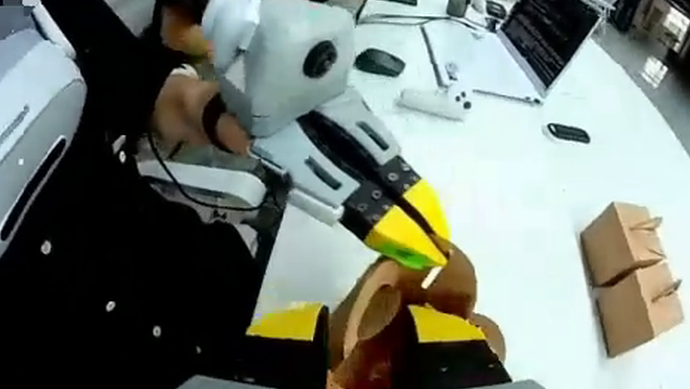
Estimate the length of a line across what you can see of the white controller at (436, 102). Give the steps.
Actual span ≈ 12.7 cm
Endpoints: (398, 102), (471, 102)
Span in the image = 471 - 398 = 73 px
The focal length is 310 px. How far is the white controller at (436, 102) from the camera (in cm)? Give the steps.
Distance = focal length × actual span / span in the image = 310 × 12.7 / 73 = 53.9 cm
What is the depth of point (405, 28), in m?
0.800
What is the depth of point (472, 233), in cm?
37.5
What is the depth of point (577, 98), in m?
0.694
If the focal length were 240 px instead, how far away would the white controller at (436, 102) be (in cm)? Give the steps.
Distance = focal length × actual span / span in the image = 240 × 12.7 / 73 = 41.8 cm
